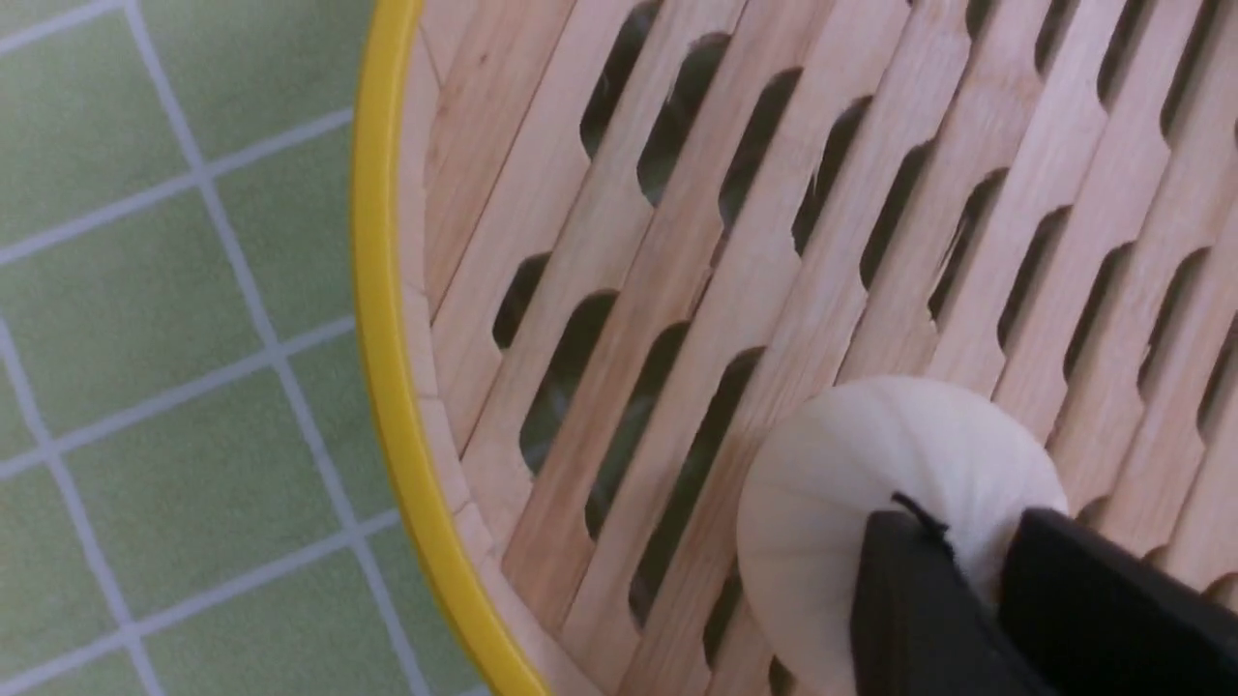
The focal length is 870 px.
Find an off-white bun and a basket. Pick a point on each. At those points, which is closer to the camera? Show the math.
Off-white bun: pixel (896, 433), depth ≈ 12.7 cm
Basket: pixel (720, 204), depth ≈ 15.3 cm
Depths: 12.7 < 15.3
Closer: off-white bun
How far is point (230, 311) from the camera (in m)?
0.18
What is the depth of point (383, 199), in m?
0.12
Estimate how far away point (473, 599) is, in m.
0.12
